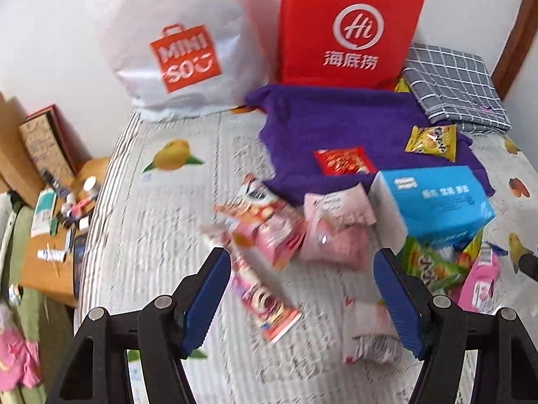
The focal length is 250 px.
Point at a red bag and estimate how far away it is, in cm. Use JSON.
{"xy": [348, 13], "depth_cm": 31.3}
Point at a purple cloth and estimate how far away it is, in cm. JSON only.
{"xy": [307, 120], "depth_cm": 39.8}
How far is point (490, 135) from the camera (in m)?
0.473
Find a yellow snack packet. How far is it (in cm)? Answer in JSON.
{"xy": [433, 140], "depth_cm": 36.0}
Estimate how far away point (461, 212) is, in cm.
24.3
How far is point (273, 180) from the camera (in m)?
0.274
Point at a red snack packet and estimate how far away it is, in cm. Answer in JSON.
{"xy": [337, 162], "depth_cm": 31.6}
